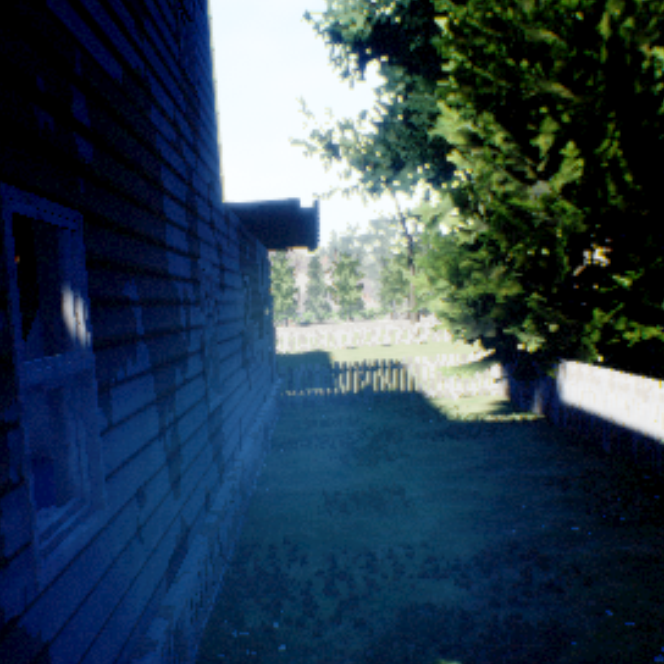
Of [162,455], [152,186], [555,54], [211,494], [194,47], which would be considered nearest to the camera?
[162,455]

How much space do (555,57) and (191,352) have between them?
11.9 m

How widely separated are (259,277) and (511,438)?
6238mm

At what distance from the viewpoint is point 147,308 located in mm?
5416

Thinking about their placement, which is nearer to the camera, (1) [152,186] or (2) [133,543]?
(2) [133,543]

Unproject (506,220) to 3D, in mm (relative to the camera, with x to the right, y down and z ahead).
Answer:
(3366, -2147, 15610)

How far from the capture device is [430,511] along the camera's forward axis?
1101 centimetres

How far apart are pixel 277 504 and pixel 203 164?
5.46 meters

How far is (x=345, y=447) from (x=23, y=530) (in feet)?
44.1

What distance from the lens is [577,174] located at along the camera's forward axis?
53.7 feet

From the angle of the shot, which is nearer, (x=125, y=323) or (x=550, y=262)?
(x=125, y=323)

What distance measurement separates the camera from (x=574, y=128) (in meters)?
16.2

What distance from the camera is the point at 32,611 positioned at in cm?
294

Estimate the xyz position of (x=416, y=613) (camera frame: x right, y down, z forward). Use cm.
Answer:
(78, 268, 738)

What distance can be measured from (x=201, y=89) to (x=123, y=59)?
4149 millimetres

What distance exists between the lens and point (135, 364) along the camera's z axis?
4929mm

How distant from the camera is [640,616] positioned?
282 inches

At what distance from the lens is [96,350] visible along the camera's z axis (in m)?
4.08

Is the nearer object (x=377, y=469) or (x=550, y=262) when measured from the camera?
(x=377, y=469)

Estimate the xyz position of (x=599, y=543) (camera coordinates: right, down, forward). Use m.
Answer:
(3.09, 2.48, 9.25)

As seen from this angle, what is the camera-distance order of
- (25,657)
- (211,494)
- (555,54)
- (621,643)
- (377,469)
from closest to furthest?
1. (25,657)
2. (621,643)
3. (211,494)
4. (377,469)
5. (555,54)

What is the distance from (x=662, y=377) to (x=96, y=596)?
15.5 metres

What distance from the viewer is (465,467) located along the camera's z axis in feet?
44.9
